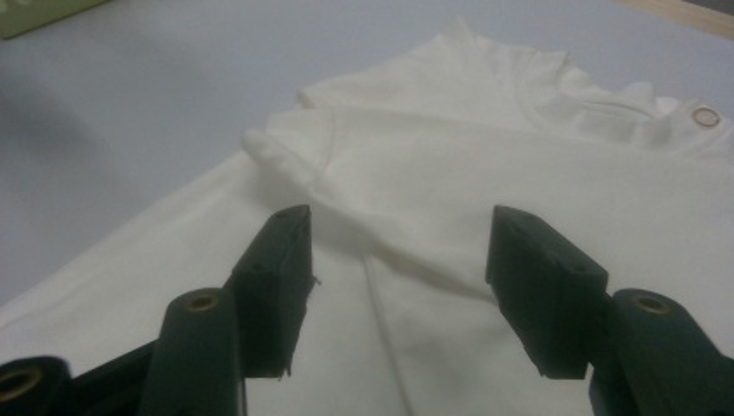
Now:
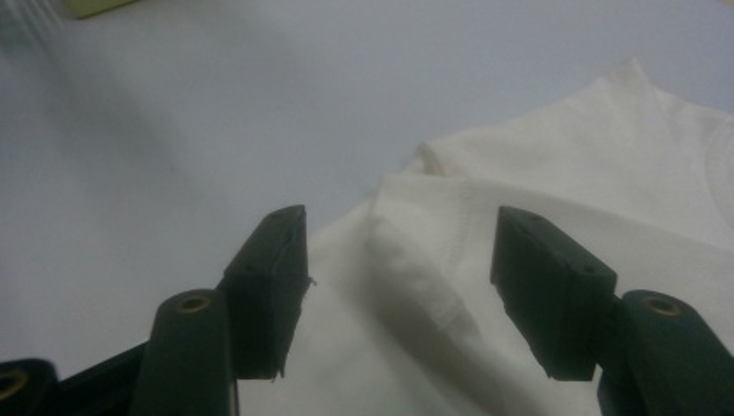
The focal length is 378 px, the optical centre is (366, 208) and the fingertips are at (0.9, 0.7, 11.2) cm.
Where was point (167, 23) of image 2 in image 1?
[87, 36]
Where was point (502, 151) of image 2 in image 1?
[361, 88]
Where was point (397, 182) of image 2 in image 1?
[280, 118]
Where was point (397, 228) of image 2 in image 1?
[278, 144]
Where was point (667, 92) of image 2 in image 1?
[486, 38]
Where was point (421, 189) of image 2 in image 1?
[298, 120]
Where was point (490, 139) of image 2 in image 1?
[352, 81]
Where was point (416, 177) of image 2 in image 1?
[294, 112]
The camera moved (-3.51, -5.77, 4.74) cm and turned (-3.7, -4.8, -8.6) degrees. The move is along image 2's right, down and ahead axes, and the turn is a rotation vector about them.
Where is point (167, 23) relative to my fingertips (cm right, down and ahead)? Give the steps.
Same point in image 1: (87, 36)
Lens distortion: small
Without the rotation = (87, 36) rotated by (3.7, 4.8, 8.6) degrees = (154, -21)
Shift in y = -21 - 23 = -44 px
Pixels from centre = -21 - 208 = -229 px
Depth = (focal length * move down - pixels from centre * move ahead) / shift = (378 * (-5.77) - (-229) * 4.74) / (-44) = (-2181.06 - (-1085.46)) / (-44) = -1095.6 / (-44) = 24.9 cm
Right of the camera ≈ -13.4 cm
Down from the camera ≈ -12.3 cm
From the fingertips = (right, down, depth) - fingertips = (-13.4, -12.3, 24.9) - (0.9, 0.7, 11.2) = (-14.3, -13.0, 13.7) cm
Would the fingertips close on that exact spot? no
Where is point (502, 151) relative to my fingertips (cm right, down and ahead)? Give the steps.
Same point in image 1: (361, 88)
Lens distortion: small
Without the rotation = (361, 88) rotated by (3.7, 4.8, 8.6) degrees = (413, 63)
Shift in x = 413 - 502 = -89 px
Pixels from centre = 413 - 366 = 47 px
Depth = (focal length * move right - pixels from centre * move ahead) / shift = (378 * (-3.51) - 47 * 4.74) / (-89) = (-1326.78 - 222.78) / (-89) = -1549.56 / (-89) = 17.4 cm
Right of the camera = (x - centre x) * depth / focal length = (502 - 366) * 17.4 / 378 = 6.3 cm
Down from the camera = (y - centre y) * depth / focal length = (151 - 208) * 17.4 / 378 = -2.6 cm
From the fingertips = (right, down, depth) - fingertips = (6.3, -2.6, 17.4) - (0.9, 0.7, 11.2) = (5.4, -3.3, 6.2) cm
Would the fingertips close on that exact spot? no
